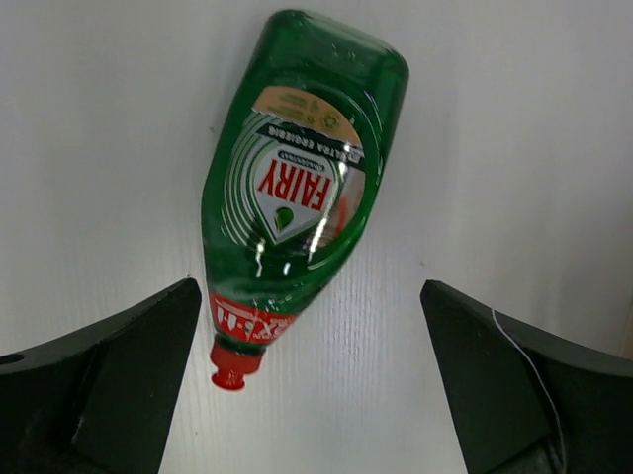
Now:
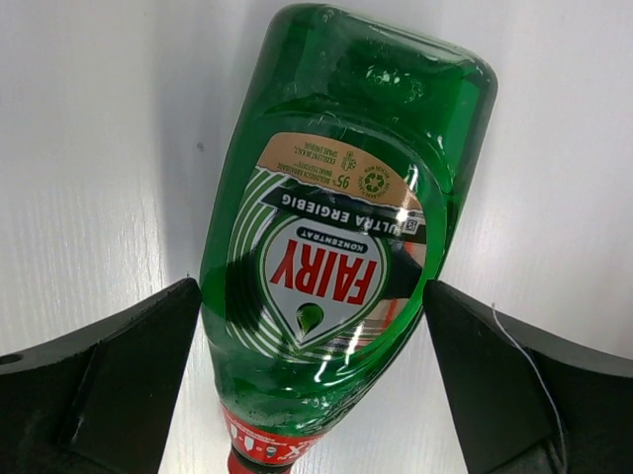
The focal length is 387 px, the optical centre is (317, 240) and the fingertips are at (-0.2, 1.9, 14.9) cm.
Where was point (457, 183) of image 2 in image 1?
[384, 131]
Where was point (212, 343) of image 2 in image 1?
[209, 244]
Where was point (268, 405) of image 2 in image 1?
[249, 286]
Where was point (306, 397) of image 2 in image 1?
[278, 281]
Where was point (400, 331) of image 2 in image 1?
[348, 240]
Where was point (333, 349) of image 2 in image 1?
[300, 245]
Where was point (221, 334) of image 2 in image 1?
[216, 234]
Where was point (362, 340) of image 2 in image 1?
[321, 241]
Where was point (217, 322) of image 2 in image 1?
[214, 224]
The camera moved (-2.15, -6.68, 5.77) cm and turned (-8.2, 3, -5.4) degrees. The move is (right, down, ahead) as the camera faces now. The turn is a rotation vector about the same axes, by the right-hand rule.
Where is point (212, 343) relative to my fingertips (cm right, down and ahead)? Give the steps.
Same point in image 1: (209, 244)
Lens distortion: small
With the camera's turn undone = (209, 244) rotated by (8.2, -3, 5.4) degrees = (188, 176)
Disparity in y = 176 - 343 = -167 px
Pixels from centre = 176 - 240 = -64 px
Depth = (focal length * move down - pixels from centre * move ahead) / disparity = (387 * (-6.68) - (-64) * 5.77) / (-167) = (-2585.16 - (-369.28)) / (-167) = -2215.88 / (-167) = 13.3 cm
Right of the camera = (x - centre x) * depth / focal length = (212 - 317) * 13.3 / 387 = -3.6 cm
Down from the camera = (y - centre y) * depth / focal length = (343 - 240) * 13.3 / 387 = 3.5 cm
Offset = (right, down, depth) - fingertips = (-3.6, 3.5, 13.3) - (-0.2, 1.9, 14.9) = (-3.4, 1.6, -1.6) cm
If I closed now, would that point be between the fingertips? maybe
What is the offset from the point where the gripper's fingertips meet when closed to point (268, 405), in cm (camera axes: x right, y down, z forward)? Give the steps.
Same point in image 1: (249, 286)
Lens distortion: small
With the camera's turn undone = (249, 286) rotated by (8.2, -3, 5.4) degrees = (227, 223)
Disparity in y = 223 - 405 = -182 px
Pixels from centre = 223 - 240 = -17 px
Depth = (focal length * move down - pixels from centre * move ahead) / disparity = (387 * (-6.68) - (-17) * 5.77) / (-182) = (-2585.16 - (-98.09)) / (-182) = -2487.07 / (-182) = 13.7 cm
Right of the camera = (x - centre x) * depth / focal length = (268 - 317) * 13.7 / 387 = -1.7 cm
Down from the camera = (y - centre y) * depth / focal length = (405 - 240) * 13.7 / 387 = 5.8 cm
Offset = (right, down, depth) - fingertips = (-1.7, 5.8, 13.7) - (-0.2, 1.9, 14.9) = (-1.5, 3.9, -1.2) cm
If I closed now, would that point be between the fingertips? maybe
